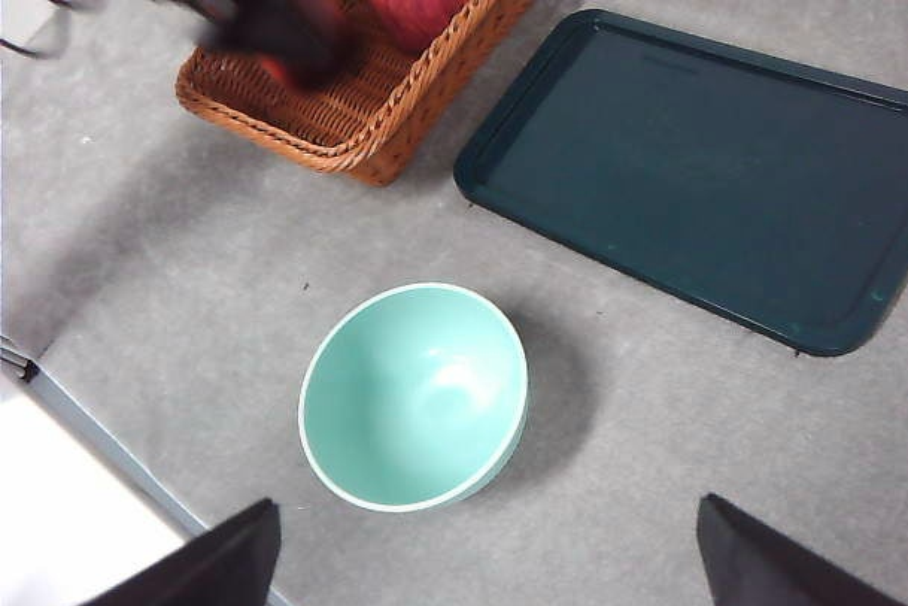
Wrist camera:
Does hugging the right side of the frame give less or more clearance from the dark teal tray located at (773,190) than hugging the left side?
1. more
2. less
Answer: 2
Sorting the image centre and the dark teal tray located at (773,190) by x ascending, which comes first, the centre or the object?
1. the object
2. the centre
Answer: 2
